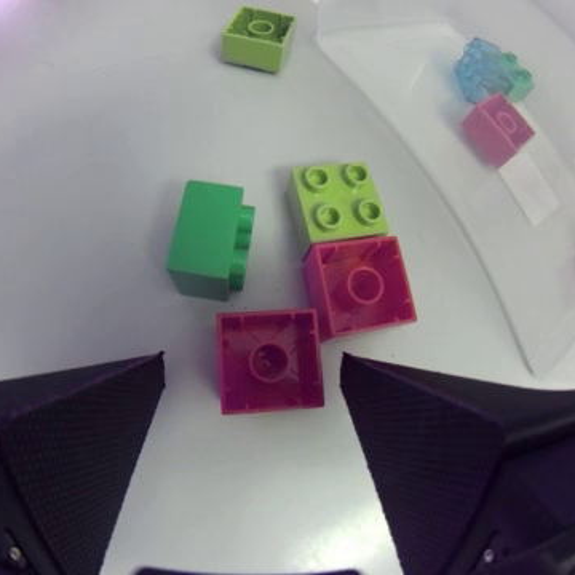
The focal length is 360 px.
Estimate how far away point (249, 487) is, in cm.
11.5
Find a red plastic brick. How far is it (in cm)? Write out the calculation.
Pixel: (269, 360)
Edge pixels: (219, 364), (318, 358)
Span in the image = √((318 - 219)² + (364 - 358)²) = 99 px
True span ≈ 3.1 cm
Depth = focal length · true span / span in the image = 360 · 3.1 / 99 = 11.3 cm
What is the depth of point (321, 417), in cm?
12.5
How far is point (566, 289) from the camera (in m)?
0.147
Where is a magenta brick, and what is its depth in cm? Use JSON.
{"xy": [497, 128], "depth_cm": 14.4}
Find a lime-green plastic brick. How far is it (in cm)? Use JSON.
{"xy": [337, 210], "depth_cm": 12.5}
